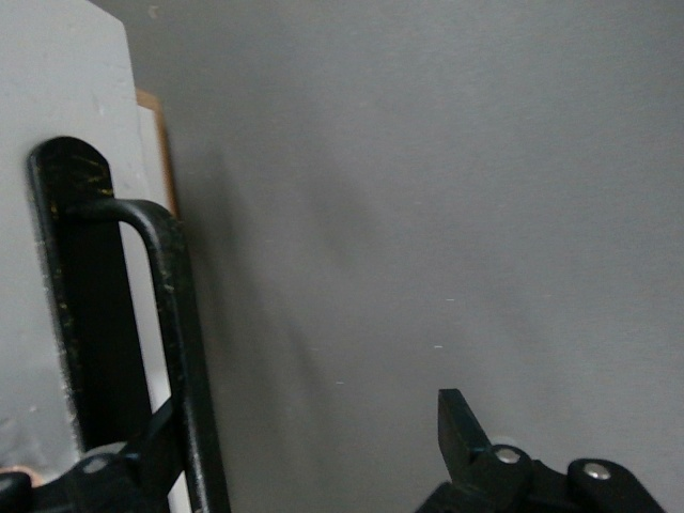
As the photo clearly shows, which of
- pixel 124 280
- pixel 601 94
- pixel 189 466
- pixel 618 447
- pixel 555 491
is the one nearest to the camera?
pixel 555 491

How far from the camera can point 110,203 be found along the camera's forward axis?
13.5 cm

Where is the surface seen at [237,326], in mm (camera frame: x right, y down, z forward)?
(-78, 47, 300)

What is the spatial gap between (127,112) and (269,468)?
0.260 meters

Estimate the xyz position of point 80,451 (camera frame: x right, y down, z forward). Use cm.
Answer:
(-9.0, 6.5, 14.0)

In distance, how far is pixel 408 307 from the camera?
0.892 ft

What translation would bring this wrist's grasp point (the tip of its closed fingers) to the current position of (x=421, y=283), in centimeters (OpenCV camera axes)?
(6.0, -4.8, 10.4)

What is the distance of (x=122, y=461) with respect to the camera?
0.107 metres

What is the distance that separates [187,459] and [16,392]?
57 mm

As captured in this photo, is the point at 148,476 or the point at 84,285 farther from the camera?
the point at 84,285

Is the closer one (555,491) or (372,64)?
(555,491)

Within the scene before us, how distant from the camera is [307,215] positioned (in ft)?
0.914

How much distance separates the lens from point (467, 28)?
0.798 ft

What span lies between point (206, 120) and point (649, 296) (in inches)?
11.88

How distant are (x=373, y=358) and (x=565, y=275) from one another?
0.132 meters

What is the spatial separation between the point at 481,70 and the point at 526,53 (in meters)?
0.026

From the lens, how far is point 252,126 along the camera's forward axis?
279 millimetres

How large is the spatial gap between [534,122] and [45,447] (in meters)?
0.275

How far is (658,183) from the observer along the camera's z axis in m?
0.233

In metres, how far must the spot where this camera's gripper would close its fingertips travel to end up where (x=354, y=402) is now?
0.130

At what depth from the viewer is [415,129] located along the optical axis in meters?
0.257

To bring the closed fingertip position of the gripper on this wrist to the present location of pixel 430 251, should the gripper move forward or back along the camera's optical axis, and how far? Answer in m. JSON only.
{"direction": "forward", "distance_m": 0.100}

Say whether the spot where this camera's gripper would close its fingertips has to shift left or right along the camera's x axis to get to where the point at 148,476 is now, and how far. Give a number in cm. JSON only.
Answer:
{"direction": "left", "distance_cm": 4.4}

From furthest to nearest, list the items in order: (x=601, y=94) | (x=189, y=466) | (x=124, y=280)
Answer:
1. (x=601, y=94)
2. (x=124, y=280)
3. (x=189, y=466)

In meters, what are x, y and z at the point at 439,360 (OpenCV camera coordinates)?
(0.062, 0.065, 0.272)

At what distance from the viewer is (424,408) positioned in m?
0.278

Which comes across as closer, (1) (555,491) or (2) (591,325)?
(1) (555,491)
